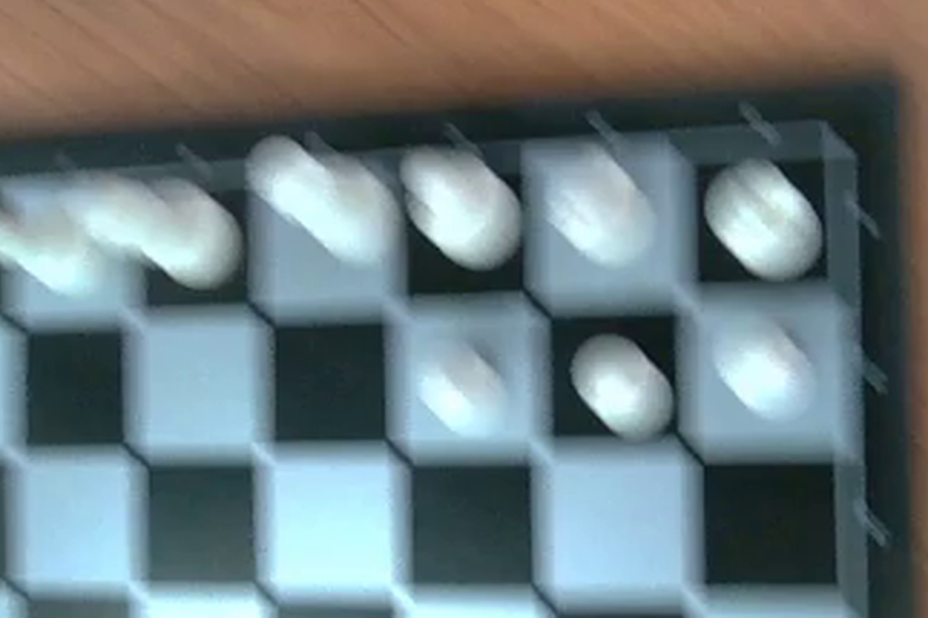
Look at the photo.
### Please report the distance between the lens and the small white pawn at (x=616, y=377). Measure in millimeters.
It's roughly 236 mm from the lens.

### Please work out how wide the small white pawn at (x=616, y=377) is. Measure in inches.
roughly 0.6 in

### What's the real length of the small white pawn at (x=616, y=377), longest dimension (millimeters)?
24 mm end to end.

